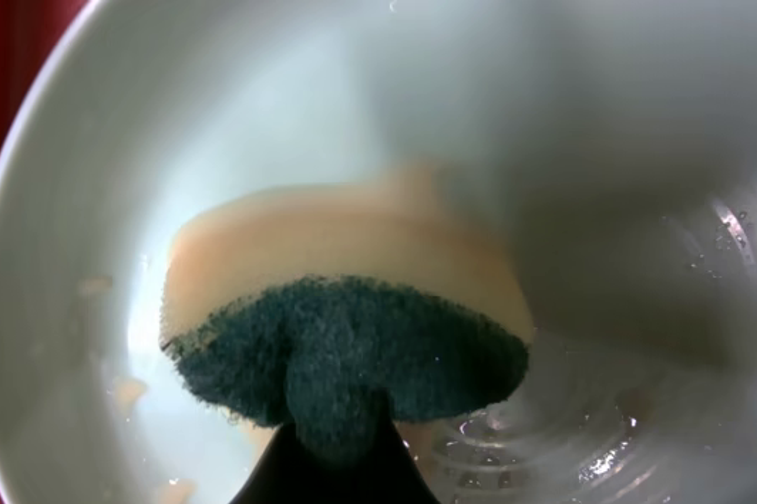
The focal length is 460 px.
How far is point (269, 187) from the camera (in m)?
0.080
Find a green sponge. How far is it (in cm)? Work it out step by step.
Location: (322, 349)
Edge pixels: (314, 276), (379, 425)
Size in the image = sqrt((379 - 314)^2 + (425 - 276)^2) = 163 px
Physical size: about 2.8 cm
Distance = focal length * physical size / size in the image = 460 * 2.8 / 163 = 7.9 cm
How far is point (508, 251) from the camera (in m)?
0.085
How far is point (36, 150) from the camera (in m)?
0.067
